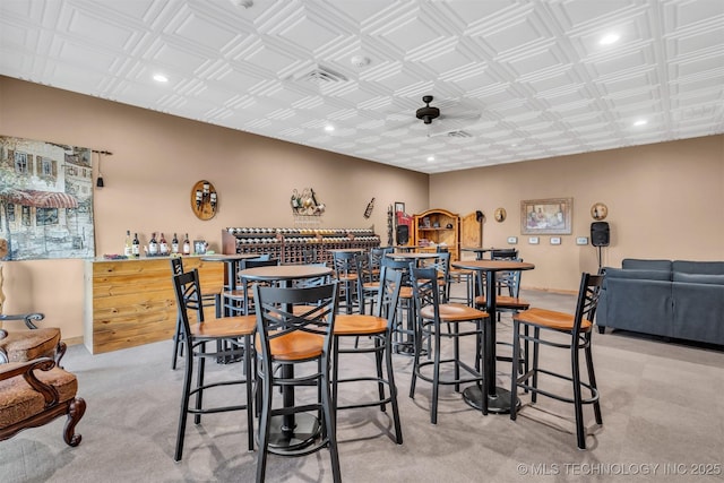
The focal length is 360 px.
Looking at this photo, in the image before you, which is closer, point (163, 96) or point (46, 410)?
point (46, 410)

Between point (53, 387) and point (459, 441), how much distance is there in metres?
2.45

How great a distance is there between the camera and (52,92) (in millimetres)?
4203

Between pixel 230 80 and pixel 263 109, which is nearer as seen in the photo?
pixel 230 80

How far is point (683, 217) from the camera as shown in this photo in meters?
6.70

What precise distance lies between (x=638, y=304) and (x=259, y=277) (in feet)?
14.9

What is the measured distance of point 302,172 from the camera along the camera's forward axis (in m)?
7.04

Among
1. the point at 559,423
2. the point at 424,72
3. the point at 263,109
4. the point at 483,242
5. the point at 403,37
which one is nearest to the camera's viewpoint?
the point at 559,423

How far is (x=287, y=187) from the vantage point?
6.80m

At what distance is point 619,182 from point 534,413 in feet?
21.8

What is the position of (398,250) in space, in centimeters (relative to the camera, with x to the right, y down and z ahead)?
(93, 23, 923)

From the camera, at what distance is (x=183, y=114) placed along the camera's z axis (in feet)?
17.0

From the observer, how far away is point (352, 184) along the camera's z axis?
26.4 feet

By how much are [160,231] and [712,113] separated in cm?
800

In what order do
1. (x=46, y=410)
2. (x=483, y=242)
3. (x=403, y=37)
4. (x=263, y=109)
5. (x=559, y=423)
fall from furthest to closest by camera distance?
(x=483, y=242)
(x=263, y=109)
(x=403, y=37)
(x=559, y=423)
(x=46, y=410)

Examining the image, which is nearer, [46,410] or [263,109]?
[46,410]

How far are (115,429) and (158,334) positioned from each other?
2210 millimetres

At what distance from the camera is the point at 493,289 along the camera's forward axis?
8.93 ft

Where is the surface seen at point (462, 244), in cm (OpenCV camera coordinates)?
(262, 9, 949)

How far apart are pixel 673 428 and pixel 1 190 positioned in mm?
6405

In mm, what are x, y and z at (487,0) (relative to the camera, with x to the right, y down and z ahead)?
(917, -1767, 2664)

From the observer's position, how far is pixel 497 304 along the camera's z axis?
125 inches

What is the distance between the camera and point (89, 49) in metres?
3.31
